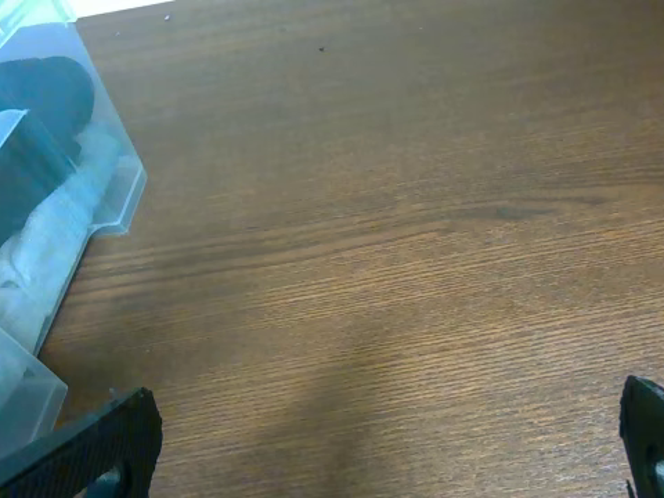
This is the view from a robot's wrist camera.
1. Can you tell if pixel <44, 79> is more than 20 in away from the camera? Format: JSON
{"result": false}
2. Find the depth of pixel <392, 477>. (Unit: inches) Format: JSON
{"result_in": 7.5}
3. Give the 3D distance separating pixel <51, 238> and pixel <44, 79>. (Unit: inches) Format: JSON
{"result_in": 3.3}
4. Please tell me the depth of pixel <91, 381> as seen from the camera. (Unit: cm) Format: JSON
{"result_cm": 24.4}
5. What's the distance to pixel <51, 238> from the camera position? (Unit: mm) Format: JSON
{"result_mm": 263}
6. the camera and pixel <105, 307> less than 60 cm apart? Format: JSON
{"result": true}
